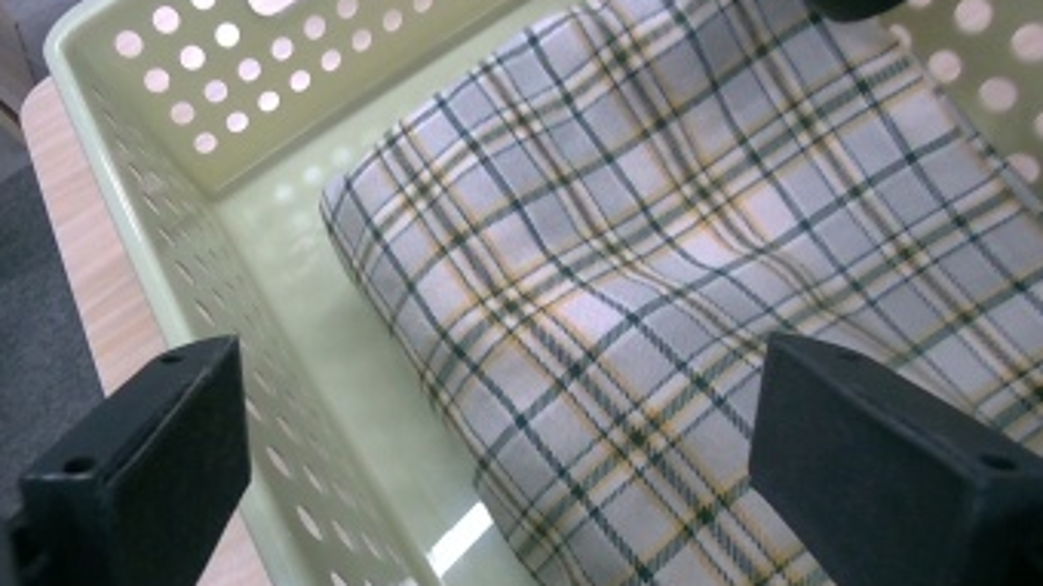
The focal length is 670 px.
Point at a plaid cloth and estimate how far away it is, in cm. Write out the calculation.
Position in the image: (697, 176)
Edges: (489, 507), (1004, 169)
Size in the image = √((1004 - 489)² + (507 - 169)²) = 616 px
True size ≈ 15.5 cm
Distance = focal length · true size / size in the image = 670 · 15.5 / 616 = 16.9 cm
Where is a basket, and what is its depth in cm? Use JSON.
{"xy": [228, 99], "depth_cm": 25.4}
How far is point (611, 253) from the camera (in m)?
0.17
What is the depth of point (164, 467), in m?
0.07
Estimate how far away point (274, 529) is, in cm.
11.5
